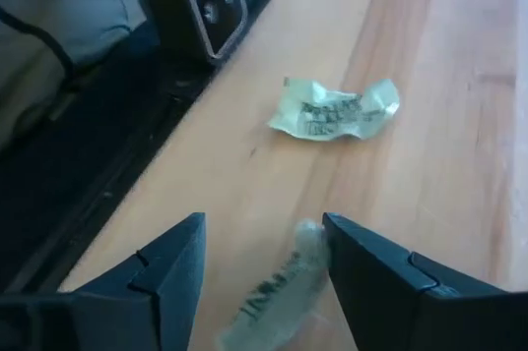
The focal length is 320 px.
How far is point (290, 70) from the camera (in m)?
0.171
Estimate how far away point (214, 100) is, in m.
0.165
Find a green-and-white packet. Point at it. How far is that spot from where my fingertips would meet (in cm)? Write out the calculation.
Where the fingertips would meet: pixel (271, 229), depth: about 10.9 cm
Green-and-white packet: pixel (322, 114), depth: about 14.3 cm
Ahead = object depth - fingertip depth = 14.3 - 10.9 = 3.4 cm
Right of the fingertips: about 2.6 cm
Down from the fingertips: about -4.5 cm
Straight-line distance = sqrt(ahead^2 + right^2 + down^2) = sqrt(3.4^2 + 2.6^2 + (-4.5)^2) = 6.2 cm
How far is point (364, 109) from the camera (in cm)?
13.9
